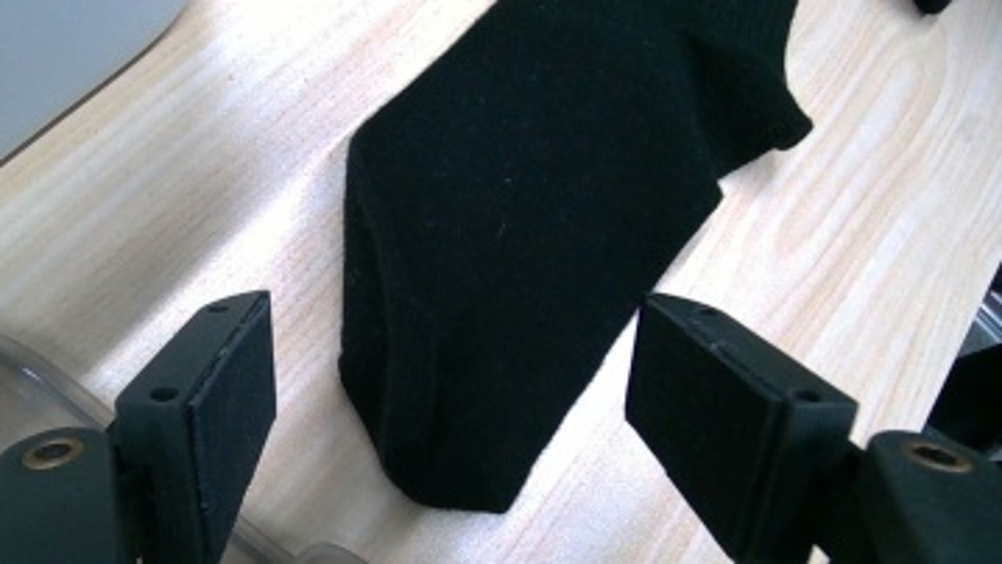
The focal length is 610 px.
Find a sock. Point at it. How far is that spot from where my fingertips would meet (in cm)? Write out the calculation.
Where the fingertips would meet: at (466, 345), depth ≈ 11.2 cm
Sock: at (537, 163), depth ≈ 15.5 cm
Forward = object depth − fingertip depth = 15.5 − 11.2 = 4.3 cm
Right of the fingertips ≈ 2.2 cm
Down from the fingertips ≈ -4.6 cm
Distance = √(forward² + right² + down²) = √(4.3² + 2.2² + (-4.6)²) = 6.7 cm
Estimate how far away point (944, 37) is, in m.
0.213
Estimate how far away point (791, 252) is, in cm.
17.5
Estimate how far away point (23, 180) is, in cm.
12.6
